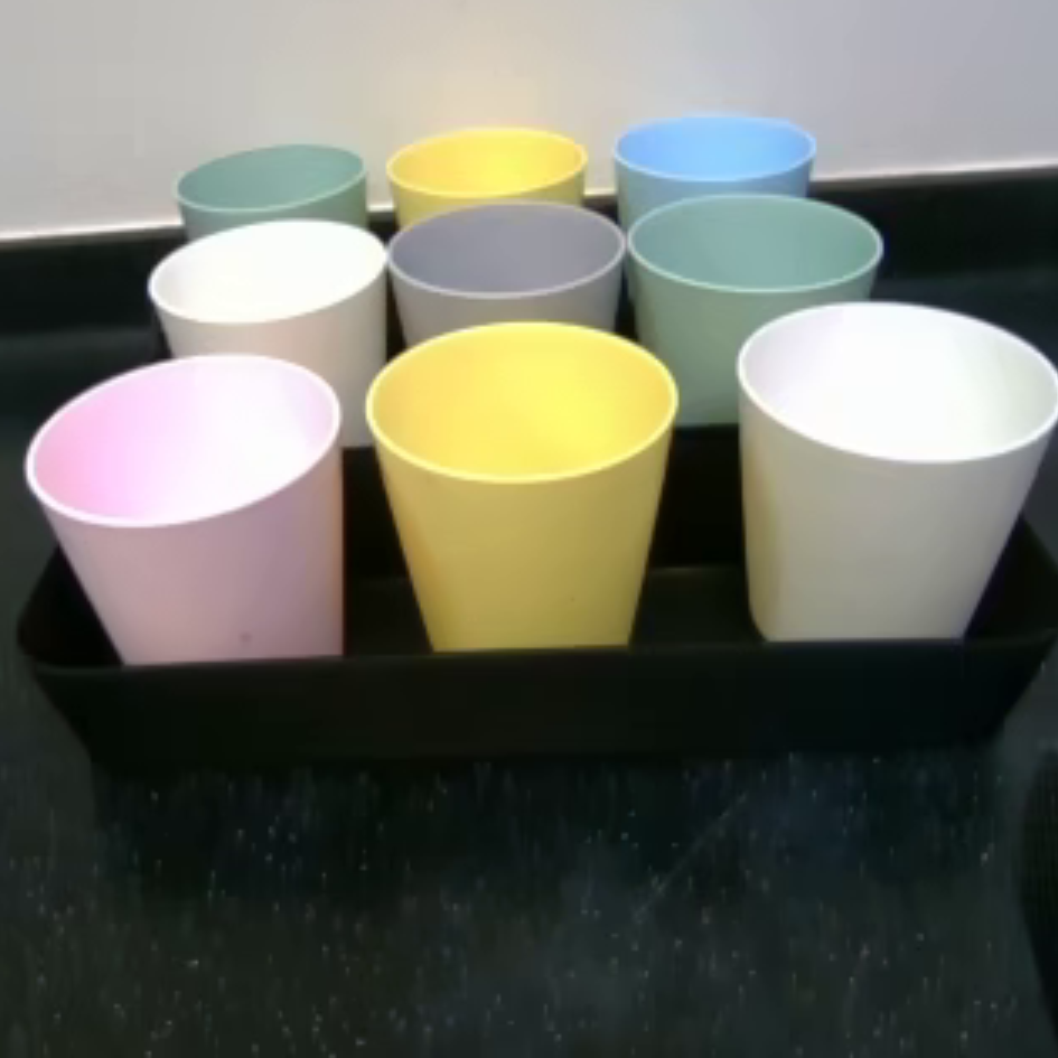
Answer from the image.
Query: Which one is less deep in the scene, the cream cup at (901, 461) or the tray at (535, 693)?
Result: The cream cup
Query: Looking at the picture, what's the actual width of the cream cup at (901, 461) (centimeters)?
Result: 6.2 centimeters
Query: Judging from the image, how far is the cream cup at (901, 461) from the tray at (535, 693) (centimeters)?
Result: 9.9 centimeters
